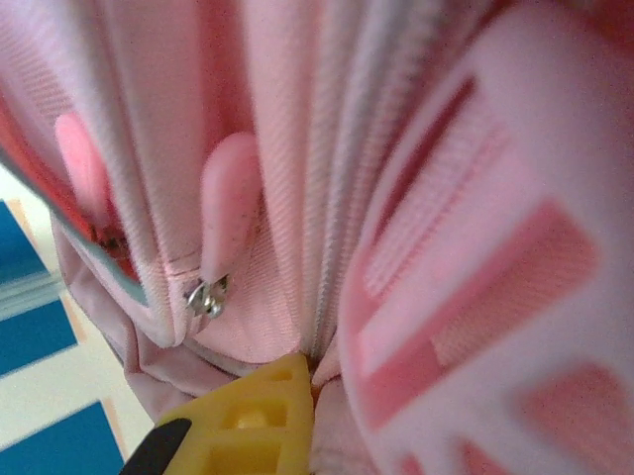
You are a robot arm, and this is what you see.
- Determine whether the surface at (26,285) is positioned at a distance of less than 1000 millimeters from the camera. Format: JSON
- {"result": true}
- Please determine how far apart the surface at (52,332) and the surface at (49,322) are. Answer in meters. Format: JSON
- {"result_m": 0.021}
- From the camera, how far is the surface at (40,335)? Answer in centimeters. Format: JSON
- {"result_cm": 68.8}
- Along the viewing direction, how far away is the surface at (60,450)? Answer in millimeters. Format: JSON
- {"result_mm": 628}
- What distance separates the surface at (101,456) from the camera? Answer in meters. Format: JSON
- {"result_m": 0.642}
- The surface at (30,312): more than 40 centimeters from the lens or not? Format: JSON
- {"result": true}
